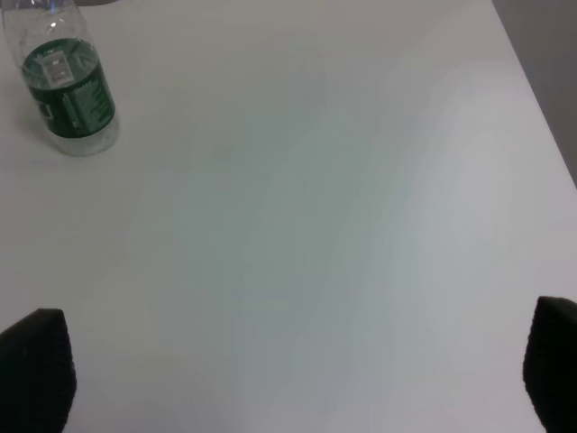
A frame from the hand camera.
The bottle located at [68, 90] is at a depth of 38.2 centimeters.
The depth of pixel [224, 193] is 43.6 centimeters.
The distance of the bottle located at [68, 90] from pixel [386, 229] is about 25.1 centimeters.
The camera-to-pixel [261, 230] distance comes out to 41.6 centimeters.
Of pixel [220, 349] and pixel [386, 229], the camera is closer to pixel [220, 349].
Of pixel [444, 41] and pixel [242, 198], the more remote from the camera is pixel [444, 41].
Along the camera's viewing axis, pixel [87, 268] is 38.3 centimeters out.
